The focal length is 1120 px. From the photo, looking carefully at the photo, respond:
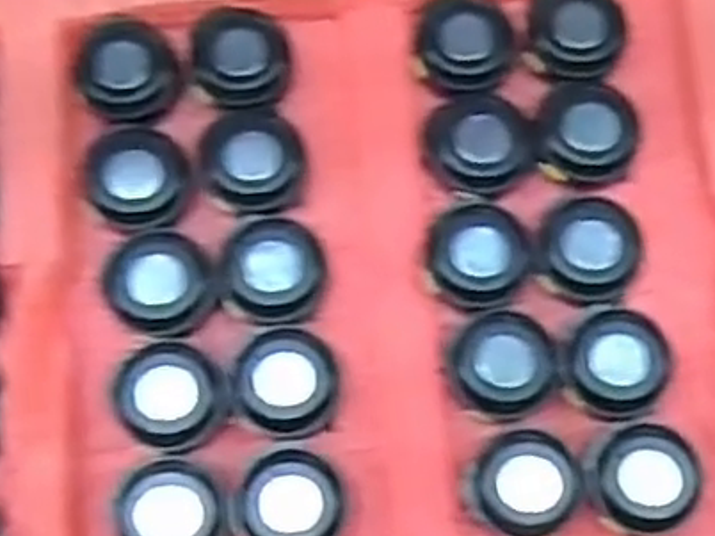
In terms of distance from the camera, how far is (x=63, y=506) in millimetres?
288

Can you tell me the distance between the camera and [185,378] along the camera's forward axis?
29.3 centimetres

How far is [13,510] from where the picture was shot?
0.288m

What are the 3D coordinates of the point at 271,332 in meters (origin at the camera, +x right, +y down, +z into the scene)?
(-0.023, 0.017, 0.299)

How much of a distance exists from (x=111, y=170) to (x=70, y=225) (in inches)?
0.77

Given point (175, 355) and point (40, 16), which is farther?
point (40, 16)

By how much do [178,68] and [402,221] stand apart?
77 millimetres

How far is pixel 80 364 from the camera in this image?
303mm

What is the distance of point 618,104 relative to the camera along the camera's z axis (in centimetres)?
30.9

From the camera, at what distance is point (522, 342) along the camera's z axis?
29.2cm

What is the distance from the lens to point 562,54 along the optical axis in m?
0.316

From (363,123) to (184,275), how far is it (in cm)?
6.7

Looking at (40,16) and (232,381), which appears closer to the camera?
(232,381)

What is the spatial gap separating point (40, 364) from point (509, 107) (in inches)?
5.73

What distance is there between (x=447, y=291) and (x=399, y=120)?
0.174ft

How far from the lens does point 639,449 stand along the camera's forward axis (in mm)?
282

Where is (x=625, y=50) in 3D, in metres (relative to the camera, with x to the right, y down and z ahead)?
(0.077, -0.063, 0.323)

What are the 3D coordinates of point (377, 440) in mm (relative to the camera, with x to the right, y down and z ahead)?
(5, 46, 298)

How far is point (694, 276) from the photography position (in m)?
0.303

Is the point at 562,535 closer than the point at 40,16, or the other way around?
the point at 562,535
